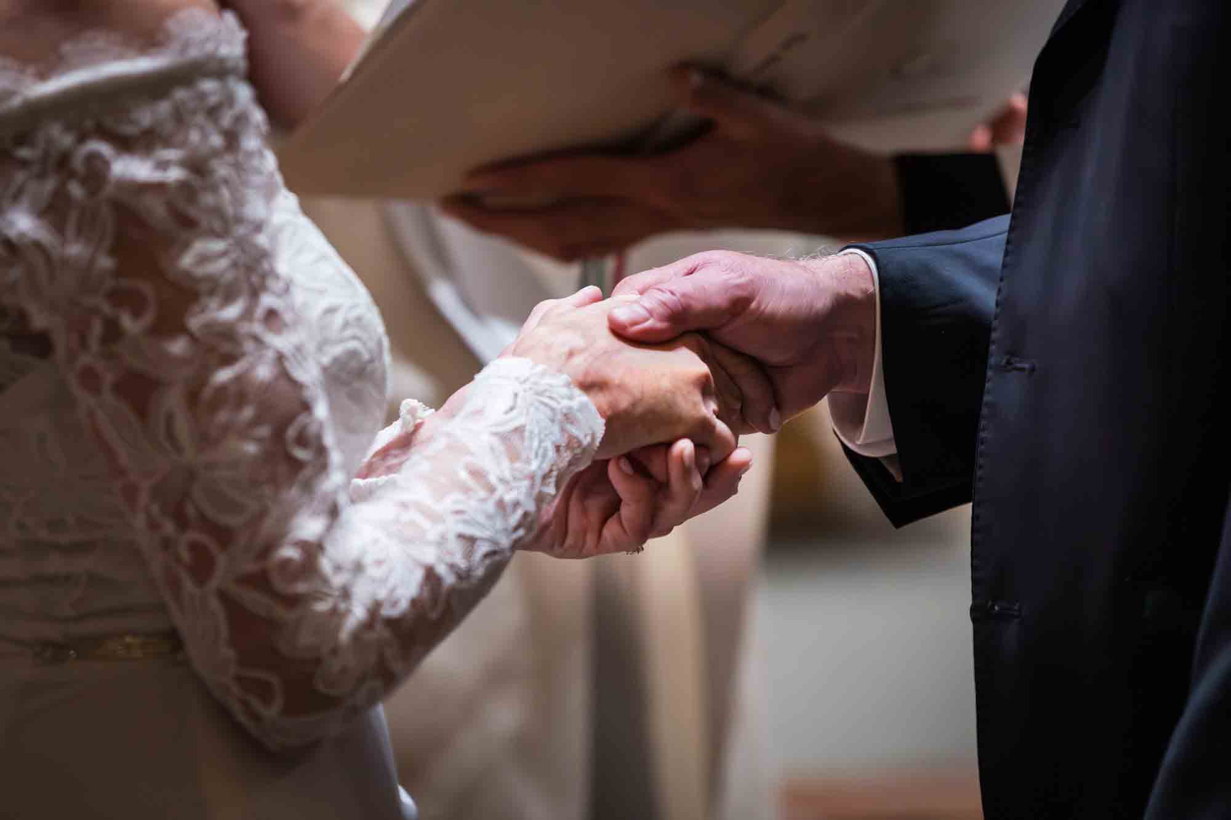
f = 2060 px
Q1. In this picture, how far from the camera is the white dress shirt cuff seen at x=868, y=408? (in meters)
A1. Somewhere near 1.069 meters.

